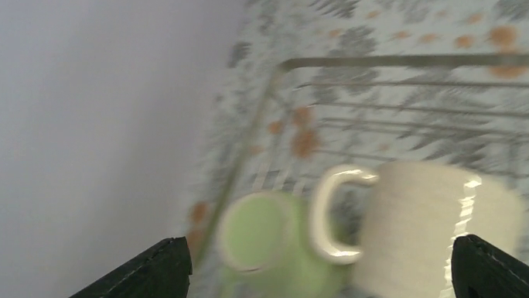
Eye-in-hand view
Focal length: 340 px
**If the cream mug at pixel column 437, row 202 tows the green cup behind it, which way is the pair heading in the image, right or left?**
right

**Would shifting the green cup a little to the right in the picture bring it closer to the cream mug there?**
yes

